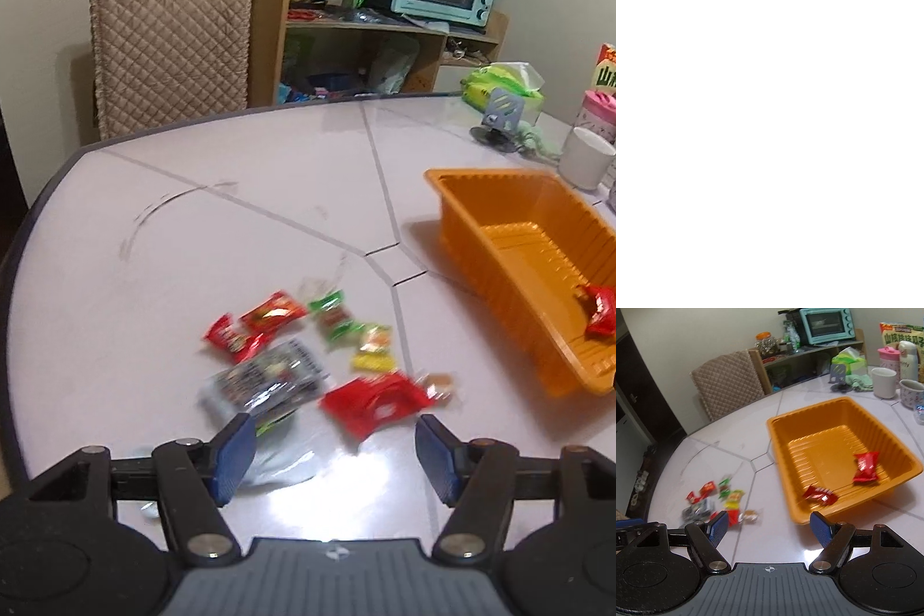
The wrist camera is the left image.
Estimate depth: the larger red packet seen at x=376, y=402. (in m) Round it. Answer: 0.28 m.
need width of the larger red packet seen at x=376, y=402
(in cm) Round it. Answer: 4 cm.
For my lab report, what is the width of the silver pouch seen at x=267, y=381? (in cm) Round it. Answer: 5 cm.
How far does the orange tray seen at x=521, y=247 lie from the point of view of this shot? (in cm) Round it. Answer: 47 cm.
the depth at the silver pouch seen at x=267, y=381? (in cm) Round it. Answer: 28 cm.
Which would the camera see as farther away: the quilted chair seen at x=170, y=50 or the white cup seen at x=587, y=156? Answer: The quilted chair.
